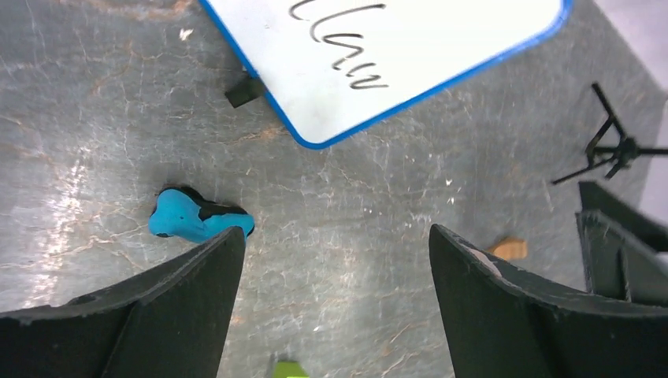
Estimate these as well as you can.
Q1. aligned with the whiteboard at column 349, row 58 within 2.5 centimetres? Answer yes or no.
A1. Yes

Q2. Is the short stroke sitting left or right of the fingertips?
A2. Right

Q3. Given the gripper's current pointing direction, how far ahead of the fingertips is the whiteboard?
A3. 14.6 centimetres

